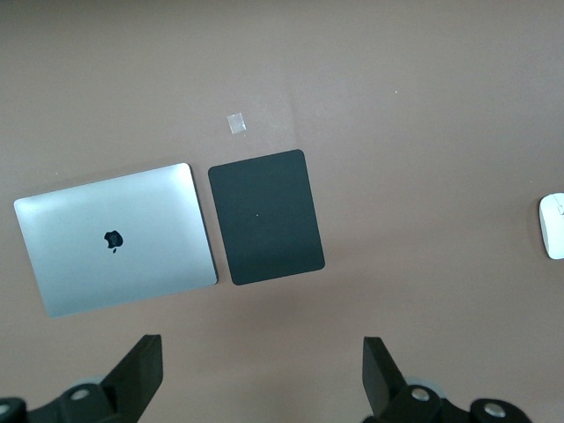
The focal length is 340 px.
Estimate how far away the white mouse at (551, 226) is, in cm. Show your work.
Real size: about 10.8 cm
Edges: (551, 194), (551, 257)
Apparent size = 257 - 194 = 63 px
Distance from the camera = focal length * real size / apparent size = 340 * 10.8 / 63 = 58.3 cm
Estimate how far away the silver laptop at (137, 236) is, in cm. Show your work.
Real size: about 30.7 cm
Edges: (30, 260), (203, 222)
Apparent size = sqrt((203 - 30)^2 + (260 - 222)^2) = 177 px
Distance from the camera = focal length * real size / apparent size = 340 * 30.7 / 177 = 59.0 cm
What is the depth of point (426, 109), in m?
0.558
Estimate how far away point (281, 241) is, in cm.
58.4
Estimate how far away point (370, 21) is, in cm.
54.3
